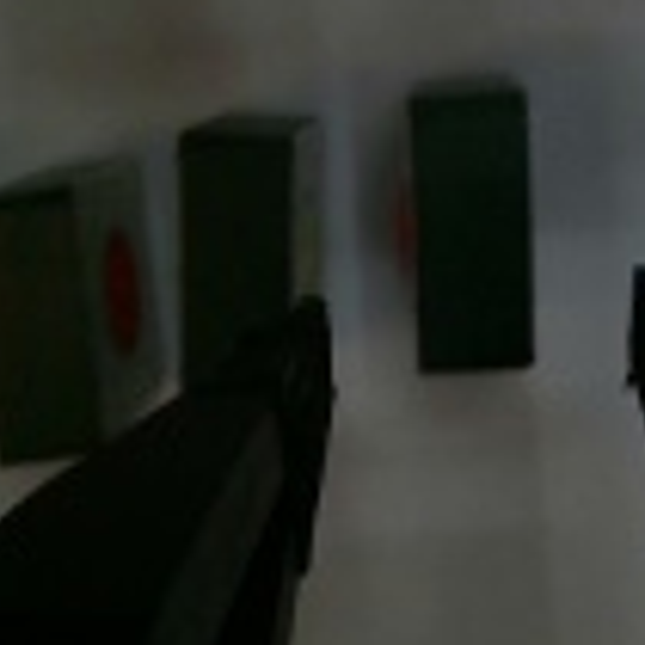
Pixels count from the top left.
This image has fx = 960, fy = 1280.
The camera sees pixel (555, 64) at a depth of 19 cm.
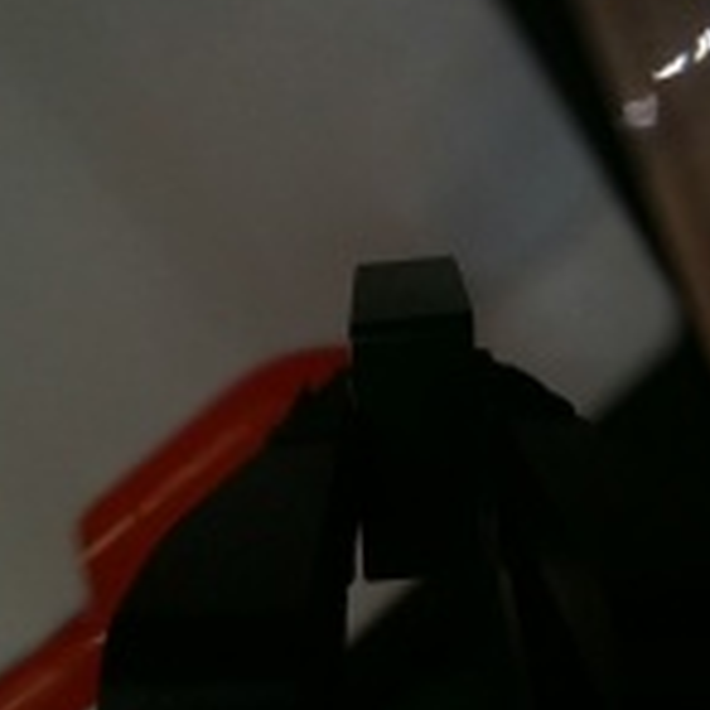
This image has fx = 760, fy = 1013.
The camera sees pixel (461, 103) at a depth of 18 cm.
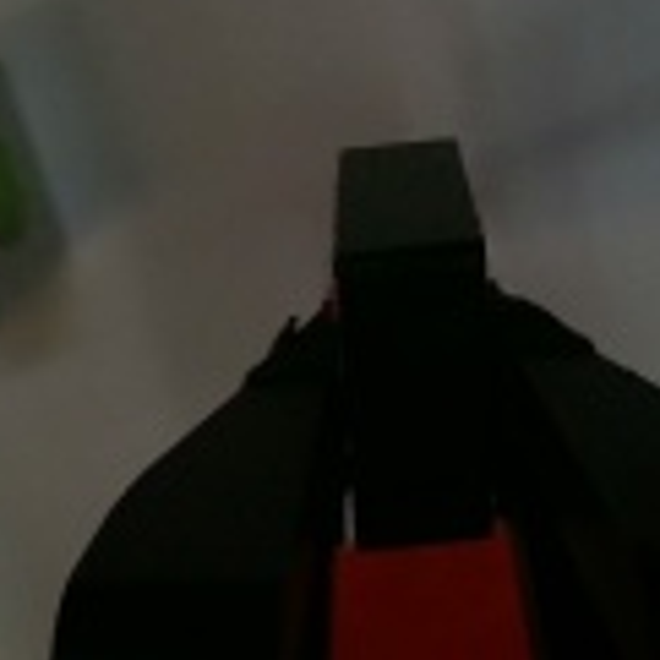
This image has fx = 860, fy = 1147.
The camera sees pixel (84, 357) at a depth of 21 cm.
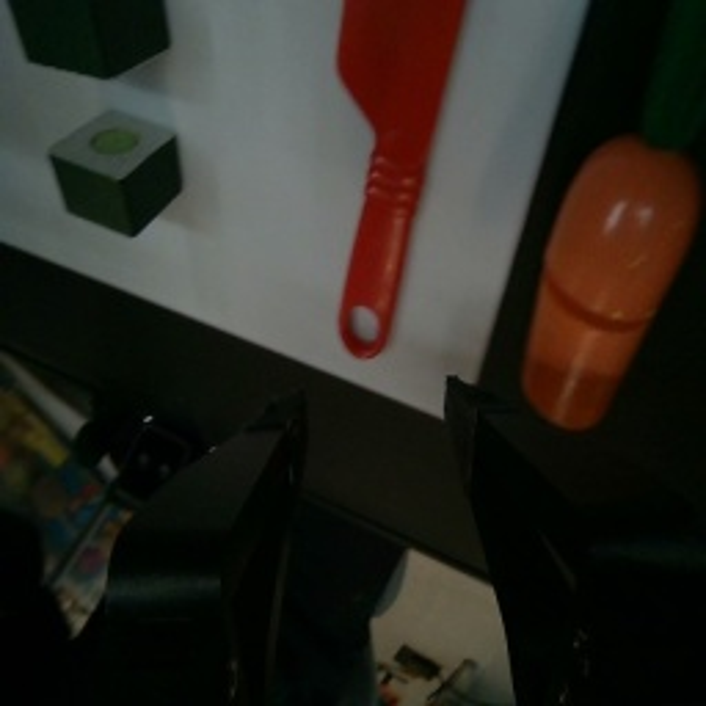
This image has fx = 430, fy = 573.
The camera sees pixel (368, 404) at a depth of 23 cm.
